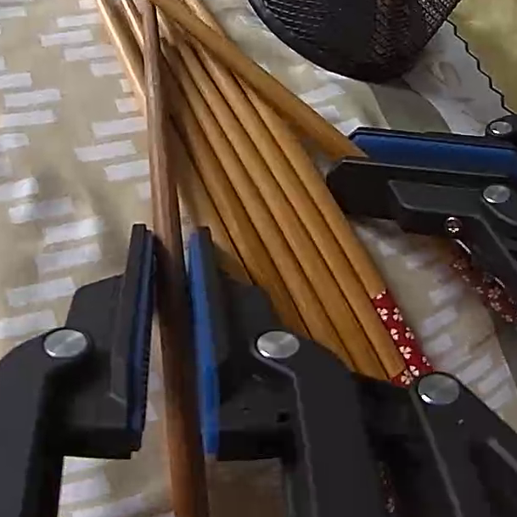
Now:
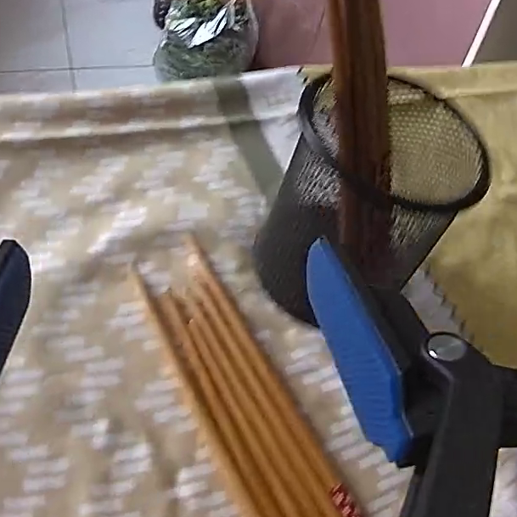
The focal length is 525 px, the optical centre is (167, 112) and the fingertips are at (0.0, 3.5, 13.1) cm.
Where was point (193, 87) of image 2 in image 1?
out of view
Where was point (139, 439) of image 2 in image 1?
[82, 210]
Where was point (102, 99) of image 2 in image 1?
out of view
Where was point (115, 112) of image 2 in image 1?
out of view
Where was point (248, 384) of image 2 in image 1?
[245, 126]
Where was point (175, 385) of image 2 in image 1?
[136, 127]
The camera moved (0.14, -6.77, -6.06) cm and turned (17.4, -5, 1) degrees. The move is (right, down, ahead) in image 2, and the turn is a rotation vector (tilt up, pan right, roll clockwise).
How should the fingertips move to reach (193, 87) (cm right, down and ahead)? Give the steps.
Match in image 1: out of view, so can't triangulate
Depth ~ 34.6 cm
Right of the camera = (x - centre x) * depth / focal length = (193 - 167) * 34.6 / 525 = 1.7 cm
Down from the camera = (y - centre y) * depth / focal length = (87 - 112) * 34.6 / 525 = -1.6 cm
Offset = (right, down, depth) - fingertips = (1.7, -1.6, 34.6) - (0.0, 3.5, 13.1) = (1.7, -5.1, 21.5) cm
Between the fingers? no
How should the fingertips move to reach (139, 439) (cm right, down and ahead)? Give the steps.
Match in image 1: (82, 210)
Lens distortion: too large to triangulate
Depth ~ 17.9 cm
Right of the camera ~ -1.1 cm
Down from the camera ~ 13.0 cm
Offset = (right, down, depth) - fingertips = (-1.1, 13.0, 17.9) - (0.0, 3.5, 13.1) = (-1.1, 9.5, 4.8) cm
Between the fingers? no
